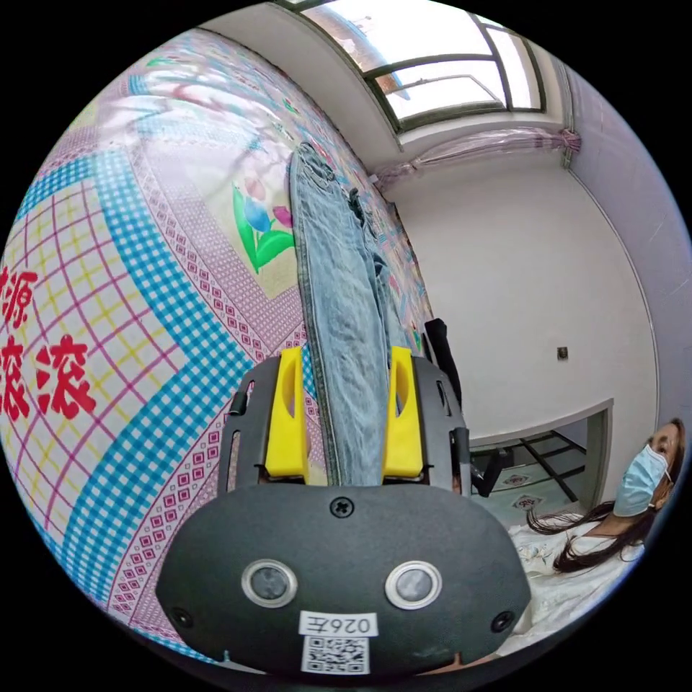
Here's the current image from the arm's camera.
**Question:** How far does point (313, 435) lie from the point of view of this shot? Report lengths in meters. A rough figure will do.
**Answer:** about 0.17m

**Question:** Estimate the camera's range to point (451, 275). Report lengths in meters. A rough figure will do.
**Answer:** about 1.39m

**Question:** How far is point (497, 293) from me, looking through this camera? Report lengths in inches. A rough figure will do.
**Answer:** about 47in

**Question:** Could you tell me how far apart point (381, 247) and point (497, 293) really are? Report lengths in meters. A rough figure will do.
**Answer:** about 1.11m

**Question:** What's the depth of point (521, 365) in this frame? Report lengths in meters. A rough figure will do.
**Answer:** about 1.10m

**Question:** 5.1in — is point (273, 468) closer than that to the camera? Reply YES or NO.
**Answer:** YES

